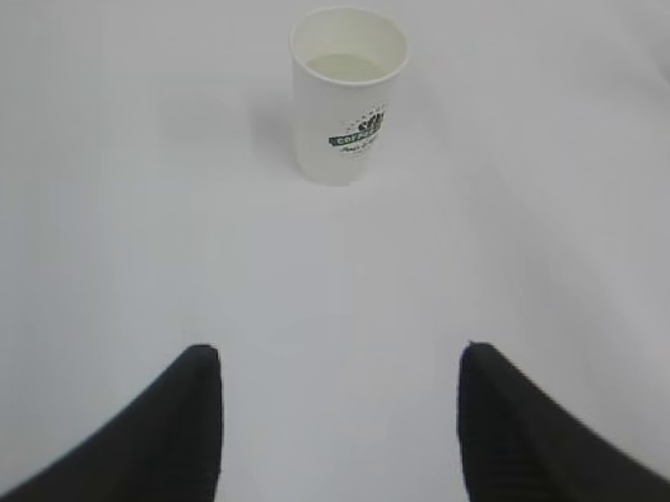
(1) Let me check the distance from pixel x=40, y=88 to the paper cup located at x=348, y=94.
[a] 1437 mm
[b] 653 mm
[c] 297 mm
[d] 3159 mm
Solution: [c] 297 mm
(2) What's the length of the vector from pixel x=97, y=162 to pixel x=98, y=10?
[a] 213 mm
[b] 303 mm
Solution: [a] 213 mm
(3) is the paper cup located at x=348, y=94 nearer to camera compared to pixel x=484, y=254
[a] No
[b] Yes
Solution: [b] Yes
(4) Who is nearer to the camera, pixel x=97, y=162 or pixel x=98, y=10?
[a] pixel x=98, y=10
[b] pixel x=97, y=162
Solution: [b] pixel x=97, y=162
(5) How much is the distance from pixel x=294, y=152 to pixel x=194, y=147?
[a] 84 mm
[b] 29 mm
[c] 50 mm
Solution: [a] 84 mm
(6) pixel x=40, y=88 or pixel x=391, y=291 nearer to camera
[a] pixel x=391, y=291
[b] pixel x=40, y=88
Solution: [a] pixel x=391, y=291
(7) Give me the depth of pixel x=294, y=152.
[a] 1955 mm
[b] 529 mm
[c] 1017 mm
Solution: [b] 529 mm
(8) If I'm looking through this camera, how far away is pixel x=194, y=147?
[a] 1106 mm
[b] 522 mm
[c] 246 mm
[d] 116 mm
Solution: [b] 522 mm
